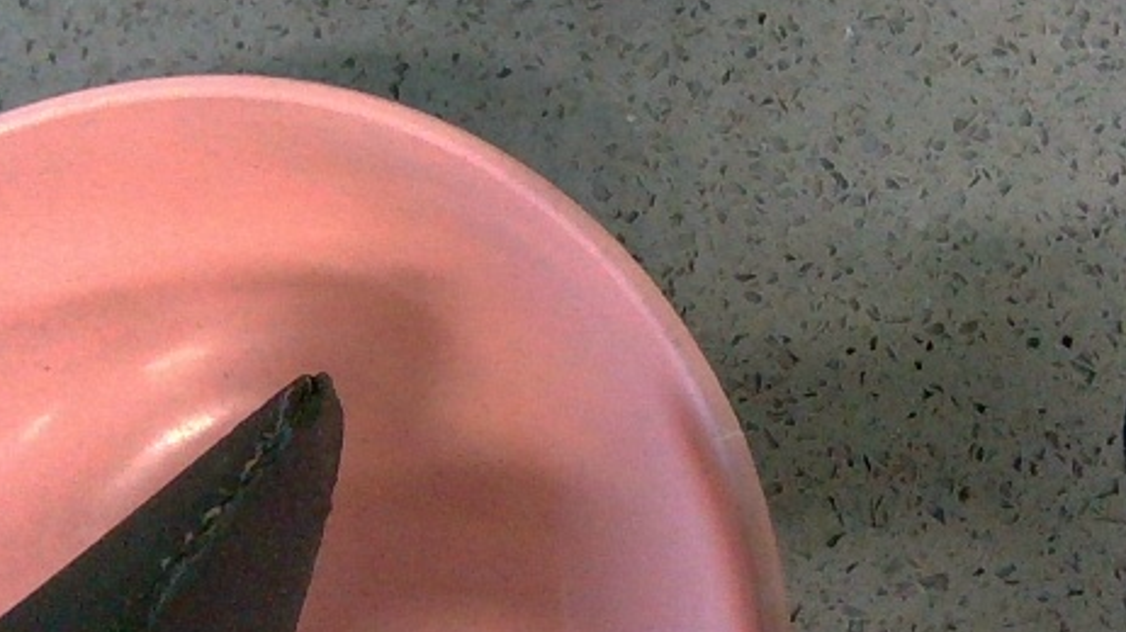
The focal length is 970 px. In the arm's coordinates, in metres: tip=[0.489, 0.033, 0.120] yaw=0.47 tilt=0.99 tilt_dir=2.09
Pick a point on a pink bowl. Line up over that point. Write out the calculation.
Pink bowl: pixel (91, 275)
Where the gripper would land: (699, 394)
Gap right in the image: about -0.083 m
Gap up in the image: about 0.021 m
Image right, in the arm's axes = (cos(yaw), sin(yaw)) = (cos(0.47), sin(0.47)) = (0.892, 0.453)
Image up, in the arm's axes = (-sin(yaw), cos(yaw)) = (-0.453, 0.892)
Move = gap right * image right + gap up * image up = -0.083 * (0.892, 0.453) + 0.021 * (-0.453, 0.892) = (-0.084, -0.019) m
Target = tip + move = (0.489, 0.033) + (-0.084, -0.019) = (0.405, 0.014) m
Length of the move = sqrt((-0.084)^2 + (-0.019)^2) = 0.086 m
Lined up already (within 0.02 m)? 0.086 >= 0.02, so no
